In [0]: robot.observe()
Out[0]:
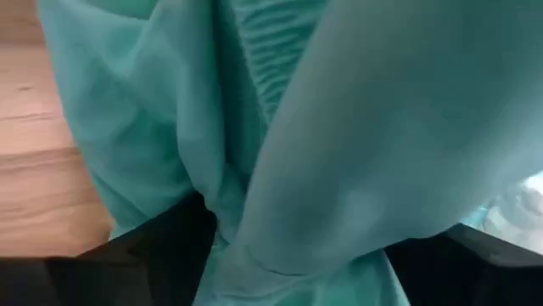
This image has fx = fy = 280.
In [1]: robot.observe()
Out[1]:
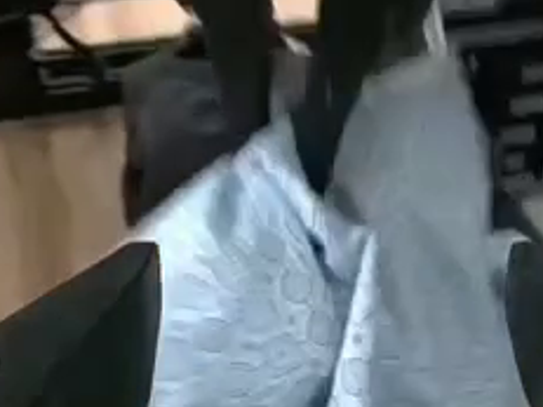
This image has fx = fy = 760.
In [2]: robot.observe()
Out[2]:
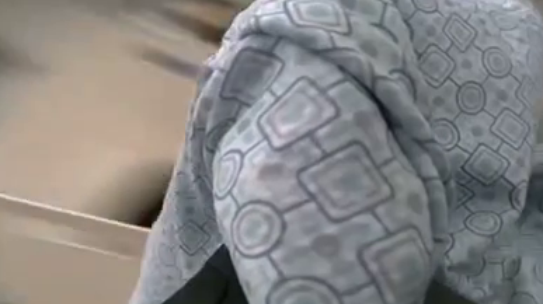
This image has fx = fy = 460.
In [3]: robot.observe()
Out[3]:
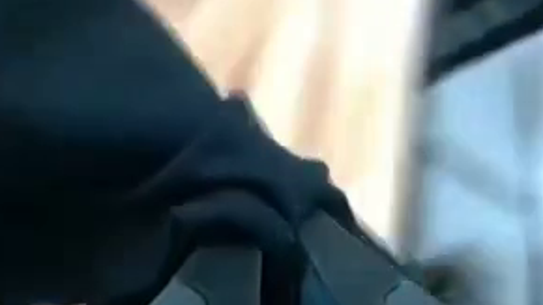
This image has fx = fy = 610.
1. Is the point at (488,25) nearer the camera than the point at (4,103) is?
no
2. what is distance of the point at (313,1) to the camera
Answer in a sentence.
The camera is 16.5 inches from the point at (313,1).
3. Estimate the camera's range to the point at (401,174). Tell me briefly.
Close to 16.7 inches.
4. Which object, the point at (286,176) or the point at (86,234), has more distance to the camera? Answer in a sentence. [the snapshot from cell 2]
The more distant is the point at (86,234).
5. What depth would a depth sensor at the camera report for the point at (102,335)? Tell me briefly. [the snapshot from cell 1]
Estimated at 3.1 inches.
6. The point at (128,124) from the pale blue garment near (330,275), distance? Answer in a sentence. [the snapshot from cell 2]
That's roughly 30.1 inches.
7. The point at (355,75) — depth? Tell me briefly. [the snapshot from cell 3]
Estimated at 16.7 inches.
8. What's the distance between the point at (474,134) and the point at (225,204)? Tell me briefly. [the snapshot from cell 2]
Best guess: 3.4 inches.
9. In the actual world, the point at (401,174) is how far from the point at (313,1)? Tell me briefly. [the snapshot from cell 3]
Looks like 5.3 inches.
